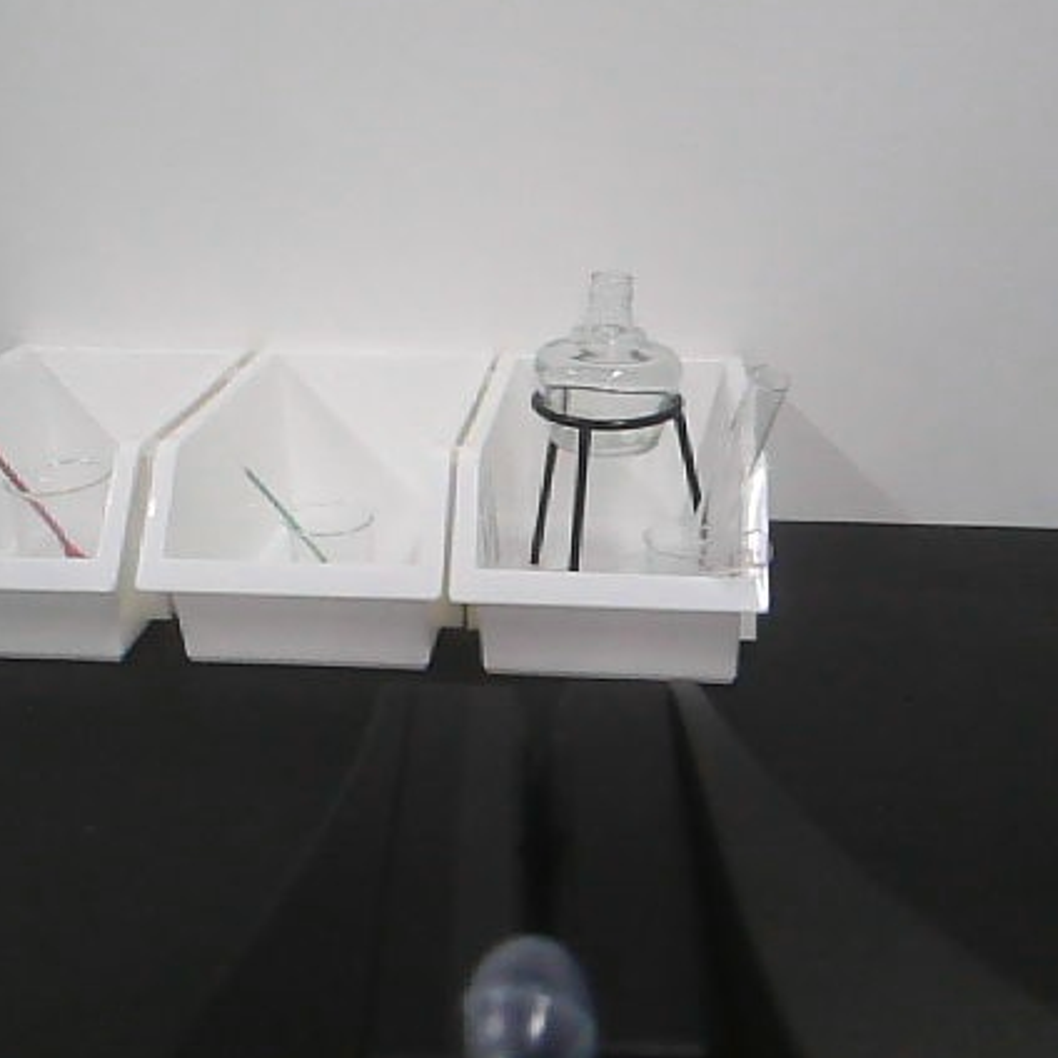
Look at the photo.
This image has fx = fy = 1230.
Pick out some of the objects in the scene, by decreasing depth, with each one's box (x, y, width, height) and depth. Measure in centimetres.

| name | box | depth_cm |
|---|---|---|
| clear glass cylinder | [2, 454, 110, 102] | 70.3 |
| white plastic bin | [140, 349, 352, 320] | 68.8 |
| clear glass cylinder | [534, 272, 147, 185] | 63.0 |
| white plastic bin | [449, 354, 320, 330] | 60.5 |

